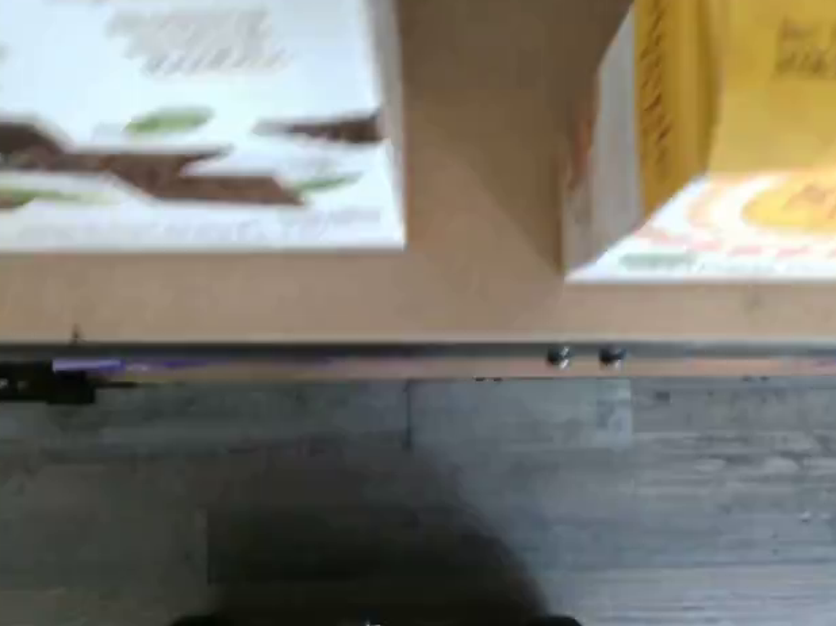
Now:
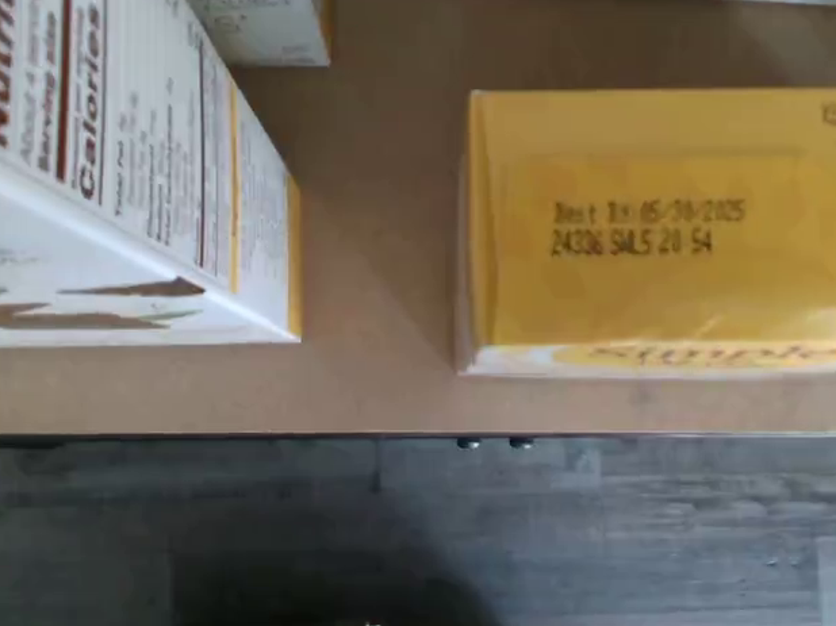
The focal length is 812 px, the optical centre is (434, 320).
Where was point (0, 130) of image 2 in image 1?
out of view
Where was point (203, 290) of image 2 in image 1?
[383, 137]
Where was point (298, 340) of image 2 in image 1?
[402, 247]
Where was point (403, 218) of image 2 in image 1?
[509, 120]
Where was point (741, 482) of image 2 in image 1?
[774, 438]
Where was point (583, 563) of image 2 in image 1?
[616, 518]
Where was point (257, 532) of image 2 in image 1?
[291, 487]
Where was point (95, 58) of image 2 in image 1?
out of view
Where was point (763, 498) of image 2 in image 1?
[795, 454]
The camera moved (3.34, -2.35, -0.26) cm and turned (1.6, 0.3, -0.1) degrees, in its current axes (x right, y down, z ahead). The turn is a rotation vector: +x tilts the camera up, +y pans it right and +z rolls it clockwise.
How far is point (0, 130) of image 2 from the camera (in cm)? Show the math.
In image 1: out of view, so can't triangulate
Estimated depth ≈ 8.1 cm
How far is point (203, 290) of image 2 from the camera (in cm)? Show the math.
In image 1: (383, 137)
Lens distortion: small
Without the rotation = (383, 137) rotated by (-1.6, -0.3, 0.1) degrees = (379, 161)
Parallax in x = 379 - 203 = 176 px
Pixels from centre = 379 - 434 = -55 px
Depth = (focal length × move right - pixels from centre × move ahead) / parallax = (812 × 3.34 - (-55) × (-0.26)) / 176 = (2712.08 - 14.3) / 176 = 2697.78 / 176 = 15.3 cm
